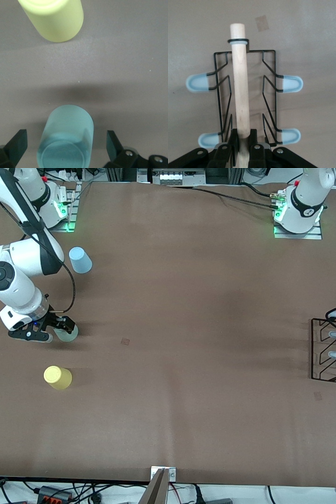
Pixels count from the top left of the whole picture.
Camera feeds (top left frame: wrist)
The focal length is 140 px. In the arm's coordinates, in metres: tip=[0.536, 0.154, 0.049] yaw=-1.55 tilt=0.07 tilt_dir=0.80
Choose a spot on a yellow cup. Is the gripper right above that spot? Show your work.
Yellow cup: at (53, 17)
Spot straight below the gripper: (68, 133)
Offset right in the picture ≈ -0.010 m
Offset up in the picture ≈ 0.128 m
Picture right, in the arm's axes = (cos(yaw), sin(yaw)) = (cos(-1.55), sin(-1.55)) = (0.021, -1.000)
Picture up, in the arm's axes = (-sin(yaw), cos(yaw)) = (1.000, 0.021)
Move = offset right × picture right + offset up × picture up = -0.010 × (0.021, -1.000) + 0.128 × (1.000, 0.021) = (0.128, 0.013) m
Target = tip + move = (0.536, 0.154) + (0.128, 0.013) = (0.664, 0.167) m
Length of the move = √(0.128² + 0.013²) = 0.129 m
Lined up (within 0.02 m)? 0.129 ≥ 0.02, so no
